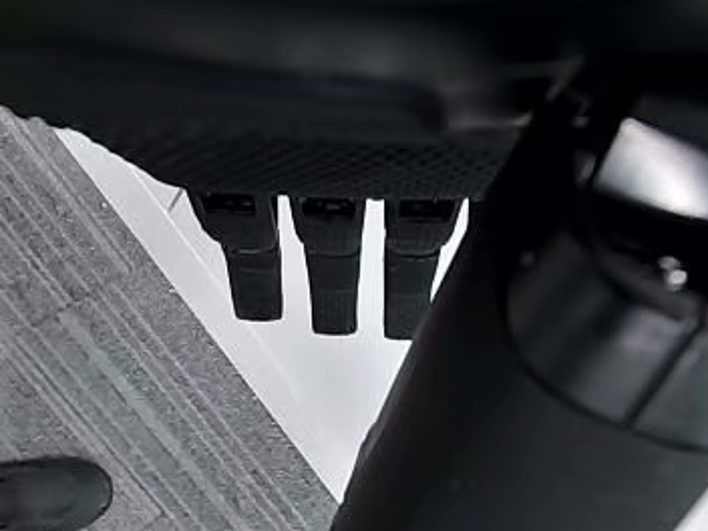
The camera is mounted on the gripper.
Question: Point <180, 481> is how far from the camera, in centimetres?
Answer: 60.5 centimetres, roughly.

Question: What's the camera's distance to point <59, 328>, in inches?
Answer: Estimated at 23.7 inches.

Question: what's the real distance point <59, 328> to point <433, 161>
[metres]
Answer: I'd say 0.607 metres.

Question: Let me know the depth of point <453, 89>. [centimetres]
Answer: Somewhere near 5.2 centimetres.

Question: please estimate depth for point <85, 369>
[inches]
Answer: I'd say 23.6 inches.

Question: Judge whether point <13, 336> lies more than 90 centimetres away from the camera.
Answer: No.

